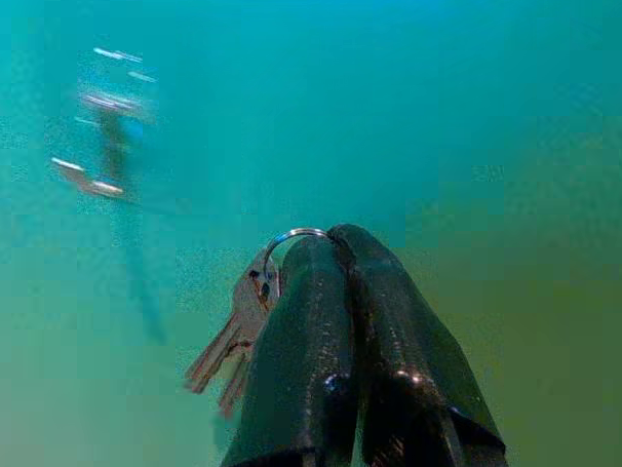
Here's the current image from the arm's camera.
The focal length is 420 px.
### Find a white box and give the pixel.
I don't see the white box anywhere in the frame.

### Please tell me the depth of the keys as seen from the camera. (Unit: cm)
Depth: 12.5 centimetres.

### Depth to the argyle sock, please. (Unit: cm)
I can't answer that: there isn't an argyle sock in the photo.

